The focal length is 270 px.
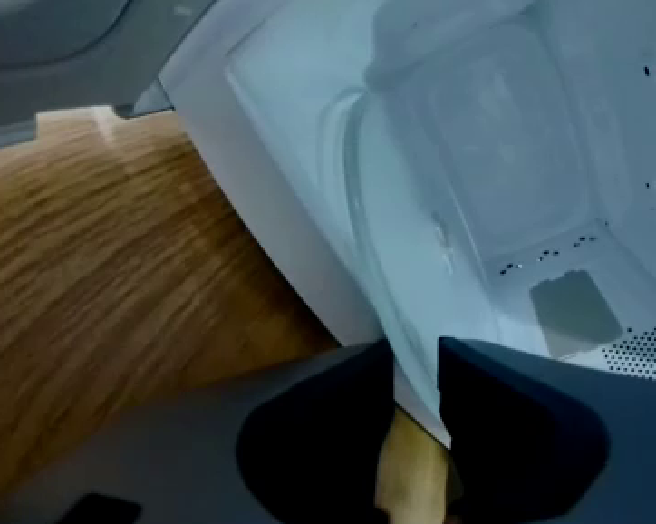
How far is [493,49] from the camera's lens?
0.185 meters

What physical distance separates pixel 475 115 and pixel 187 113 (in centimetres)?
27.7

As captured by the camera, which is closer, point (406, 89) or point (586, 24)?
point (586, 24)

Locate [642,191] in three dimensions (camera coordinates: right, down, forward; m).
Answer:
(0.273, -0.049, 0.134)

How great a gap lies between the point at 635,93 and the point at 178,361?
30.1 cm

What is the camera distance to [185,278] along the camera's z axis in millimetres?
99

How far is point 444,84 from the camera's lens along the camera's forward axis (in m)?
0.230

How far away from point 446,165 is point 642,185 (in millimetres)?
211

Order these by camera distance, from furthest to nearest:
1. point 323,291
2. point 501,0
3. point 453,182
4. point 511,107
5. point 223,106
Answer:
point 453,182
point 511,107
point 501,0
point 323,291
point 223,106

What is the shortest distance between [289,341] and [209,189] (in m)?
0.073

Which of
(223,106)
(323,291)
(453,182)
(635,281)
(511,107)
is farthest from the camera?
(453,182)

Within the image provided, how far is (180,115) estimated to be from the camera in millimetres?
84

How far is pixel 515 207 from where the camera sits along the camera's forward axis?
0.273 metres

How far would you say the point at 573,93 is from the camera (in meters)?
0.162

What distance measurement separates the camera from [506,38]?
0.171 meters

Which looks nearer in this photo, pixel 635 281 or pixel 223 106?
pixel 223 106

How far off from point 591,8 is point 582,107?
0.389ft

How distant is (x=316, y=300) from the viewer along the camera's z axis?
0.110 meters

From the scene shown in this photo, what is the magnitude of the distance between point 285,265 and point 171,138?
0.070 metres

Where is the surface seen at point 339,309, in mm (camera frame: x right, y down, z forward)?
(5, 21, 122)

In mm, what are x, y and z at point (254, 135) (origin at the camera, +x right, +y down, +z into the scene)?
(-23, -36, 77)

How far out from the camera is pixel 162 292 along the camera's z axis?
9.2 cm

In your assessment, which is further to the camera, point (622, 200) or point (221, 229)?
point (622, 200)
